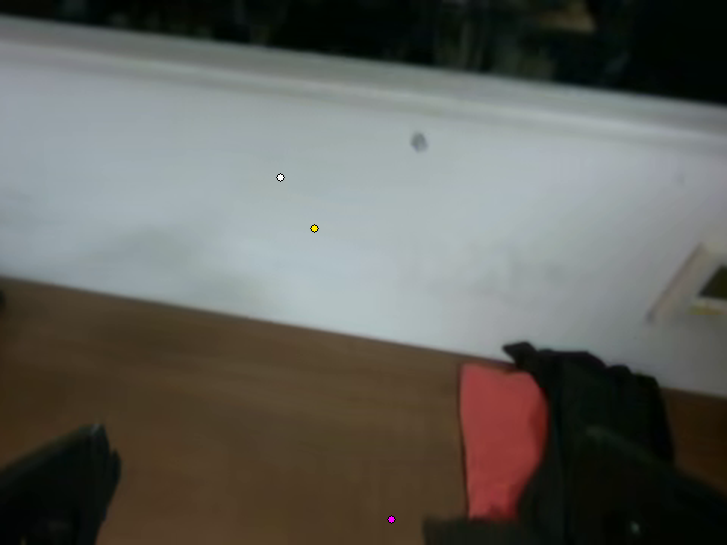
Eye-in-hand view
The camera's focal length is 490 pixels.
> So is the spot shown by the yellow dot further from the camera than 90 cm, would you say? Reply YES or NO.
NO
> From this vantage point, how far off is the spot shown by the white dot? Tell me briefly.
About 58.5 cm from the camera.
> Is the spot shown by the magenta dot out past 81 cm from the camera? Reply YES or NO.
NO
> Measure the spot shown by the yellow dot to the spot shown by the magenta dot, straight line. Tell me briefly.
That's roughly 36.0 cm.
